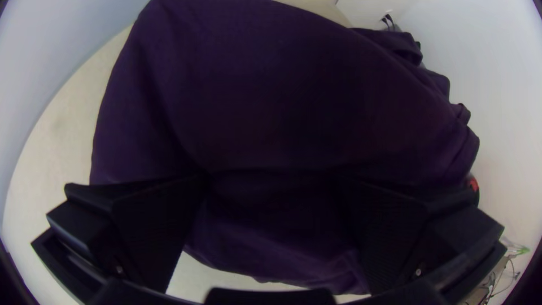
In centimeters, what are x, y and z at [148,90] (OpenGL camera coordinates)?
(-6.8, 2.1, -9.0)

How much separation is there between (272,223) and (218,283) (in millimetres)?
83

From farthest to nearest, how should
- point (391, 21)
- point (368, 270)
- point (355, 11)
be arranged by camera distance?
point (391, 21) → point (355, 11) → point (368, 270)

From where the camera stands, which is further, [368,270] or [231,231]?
[231,231]

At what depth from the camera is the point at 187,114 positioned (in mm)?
89

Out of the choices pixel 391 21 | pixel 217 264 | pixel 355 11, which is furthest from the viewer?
pixel 391 21

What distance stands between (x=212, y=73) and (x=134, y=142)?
2.26 inches

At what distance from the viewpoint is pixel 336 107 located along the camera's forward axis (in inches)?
3.50

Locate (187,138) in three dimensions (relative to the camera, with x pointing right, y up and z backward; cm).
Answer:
(-4.1, -0.4, -8.9)

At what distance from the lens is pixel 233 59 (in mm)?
88

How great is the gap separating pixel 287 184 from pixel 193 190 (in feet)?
0.145

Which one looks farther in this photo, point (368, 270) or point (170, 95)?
point (170, 95)

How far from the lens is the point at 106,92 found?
3.49 inches

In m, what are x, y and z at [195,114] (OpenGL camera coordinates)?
(-0.037, 0.007, -0.089)

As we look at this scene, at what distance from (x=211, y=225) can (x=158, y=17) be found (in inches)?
4.98

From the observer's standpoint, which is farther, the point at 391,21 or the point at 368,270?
the point at 391,21

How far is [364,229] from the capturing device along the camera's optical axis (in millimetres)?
69

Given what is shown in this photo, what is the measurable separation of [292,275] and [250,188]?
0.057 metres

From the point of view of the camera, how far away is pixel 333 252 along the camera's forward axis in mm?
80

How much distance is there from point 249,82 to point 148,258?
0.086 meters

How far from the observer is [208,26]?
88 millimetres

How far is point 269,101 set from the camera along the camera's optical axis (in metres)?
0.088

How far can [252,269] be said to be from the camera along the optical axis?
85mm
